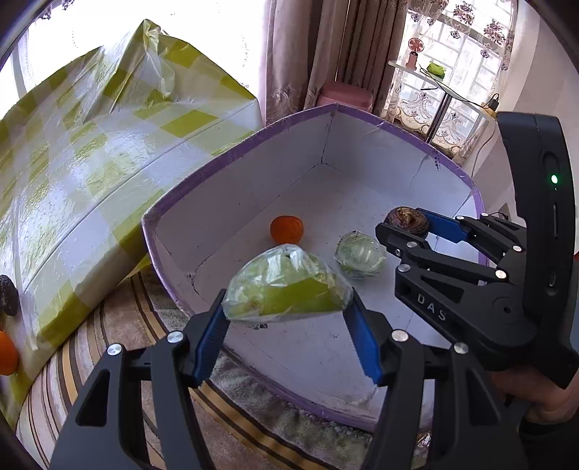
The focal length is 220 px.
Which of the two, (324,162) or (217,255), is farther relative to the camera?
(324,162)

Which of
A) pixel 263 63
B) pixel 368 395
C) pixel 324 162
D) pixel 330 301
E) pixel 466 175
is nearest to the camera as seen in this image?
pixel 330 301

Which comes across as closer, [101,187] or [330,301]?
[330,301]

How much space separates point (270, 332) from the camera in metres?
0.211

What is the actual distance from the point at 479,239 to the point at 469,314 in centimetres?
9.8

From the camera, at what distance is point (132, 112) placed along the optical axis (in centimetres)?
25.3

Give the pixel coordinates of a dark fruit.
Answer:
(8, 295)

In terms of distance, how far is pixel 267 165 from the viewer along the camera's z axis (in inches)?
9.80

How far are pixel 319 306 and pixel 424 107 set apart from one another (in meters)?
1.847

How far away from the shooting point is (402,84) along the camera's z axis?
1186mm

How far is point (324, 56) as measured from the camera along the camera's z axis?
0.765 m

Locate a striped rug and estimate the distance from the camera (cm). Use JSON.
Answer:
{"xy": [119, 325], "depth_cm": 11.6}

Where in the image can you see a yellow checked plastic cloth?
[91,152]

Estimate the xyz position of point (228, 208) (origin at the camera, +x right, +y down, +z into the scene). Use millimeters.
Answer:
(-64, -31, 229)

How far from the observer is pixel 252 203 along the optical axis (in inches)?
10.51

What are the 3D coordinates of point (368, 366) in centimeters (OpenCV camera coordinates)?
(3.1, 4.9, 7.1)

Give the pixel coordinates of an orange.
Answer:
[7,353]

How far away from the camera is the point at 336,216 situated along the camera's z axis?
0.304 m

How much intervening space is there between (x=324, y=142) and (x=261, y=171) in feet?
0.478

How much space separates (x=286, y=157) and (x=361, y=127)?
127 mm

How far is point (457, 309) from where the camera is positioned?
72 millimetres
